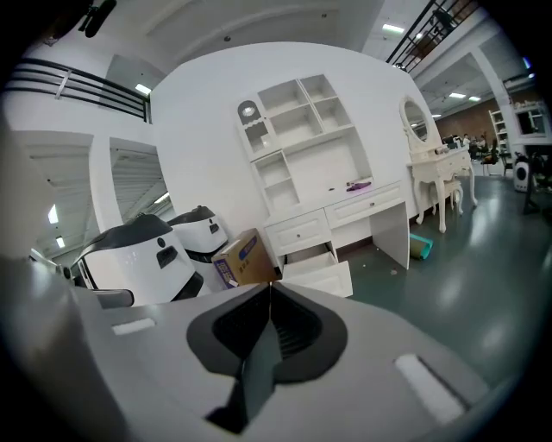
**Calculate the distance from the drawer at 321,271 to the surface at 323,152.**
115.6cm

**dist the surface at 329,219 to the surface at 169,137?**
220.5cm

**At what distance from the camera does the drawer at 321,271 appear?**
55.4cm

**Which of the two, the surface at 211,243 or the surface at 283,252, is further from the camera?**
the surface at 211,243

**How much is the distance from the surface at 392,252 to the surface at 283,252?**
105.0cm

